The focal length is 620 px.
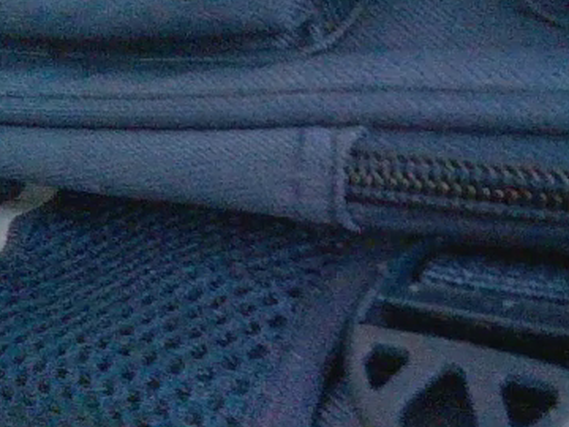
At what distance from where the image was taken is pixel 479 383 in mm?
62

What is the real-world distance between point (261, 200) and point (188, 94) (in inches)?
0.70

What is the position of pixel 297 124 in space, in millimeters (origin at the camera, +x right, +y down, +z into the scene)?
(2, -11, 79)

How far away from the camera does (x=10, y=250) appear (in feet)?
0.36

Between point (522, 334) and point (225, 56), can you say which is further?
point (225, 56)

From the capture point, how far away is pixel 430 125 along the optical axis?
0.07 meters

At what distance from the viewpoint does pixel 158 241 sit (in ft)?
0.33

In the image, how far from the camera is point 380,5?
8.0cm

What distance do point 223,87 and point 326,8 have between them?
0.66 inches

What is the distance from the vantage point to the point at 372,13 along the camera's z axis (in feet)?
0.26

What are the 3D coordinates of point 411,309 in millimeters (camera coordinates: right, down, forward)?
(15, 11, 70)

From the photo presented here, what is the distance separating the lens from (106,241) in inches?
4.09

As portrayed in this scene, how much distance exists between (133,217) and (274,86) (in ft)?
0.12

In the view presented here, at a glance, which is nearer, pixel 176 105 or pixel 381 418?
pixel 381 418

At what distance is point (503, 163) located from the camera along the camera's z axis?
0.222ft

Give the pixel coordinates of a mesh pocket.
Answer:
[114,348]
